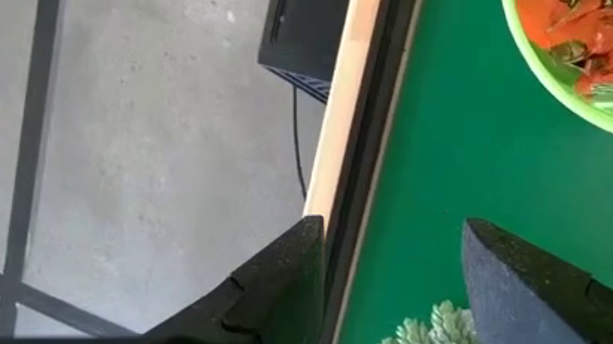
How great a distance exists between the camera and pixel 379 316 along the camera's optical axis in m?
0.347

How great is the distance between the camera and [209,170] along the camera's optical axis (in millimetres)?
1332

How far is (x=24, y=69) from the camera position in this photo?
1.483m

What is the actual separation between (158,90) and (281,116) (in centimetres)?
36.0

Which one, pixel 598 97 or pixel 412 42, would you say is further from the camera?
pixel 412 42

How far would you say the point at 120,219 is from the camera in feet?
4.768

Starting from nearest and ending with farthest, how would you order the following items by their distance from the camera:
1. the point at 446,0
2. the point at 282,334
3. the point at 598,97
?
the point at 282,334 < the point at 598,97 < the point at 446,0

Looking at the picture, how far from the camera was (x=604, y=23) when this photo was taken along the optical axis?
225 mm

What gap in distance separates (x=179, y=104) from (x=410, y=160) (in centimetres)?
110.1

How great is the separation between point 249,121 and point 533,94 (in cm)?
102.5

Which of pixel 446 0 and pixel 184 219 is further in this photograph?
pixel 184 219

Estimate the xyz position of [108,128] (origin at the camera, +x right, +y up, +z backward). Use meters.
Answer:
(-0.557, 0.124, -1.418)

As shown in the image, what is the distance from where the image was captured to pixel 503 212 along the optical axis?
1.010 ft

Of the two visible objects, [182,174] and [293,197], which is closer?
[293,197]

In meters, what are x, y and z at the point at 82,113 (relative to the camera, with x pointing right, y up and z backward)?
(-0.636, 0.168, -1.439)

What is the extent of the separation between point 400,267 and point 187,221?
111.6 cm

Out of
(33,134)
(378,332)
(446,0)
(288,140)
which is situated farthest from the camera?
(33,134)

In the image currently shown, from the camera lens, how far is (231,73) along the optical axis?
1266mm

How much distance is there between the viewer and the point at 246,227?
1323mm

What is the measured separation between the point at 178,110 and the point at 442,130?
3.671 feet

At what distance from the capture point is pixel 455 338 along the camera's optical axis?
23.9 cm

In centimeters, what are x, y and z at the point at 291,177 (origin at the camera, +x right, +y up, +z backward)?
(-3.5, -1.4, -125.9)

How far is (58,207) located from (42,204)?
0.060m
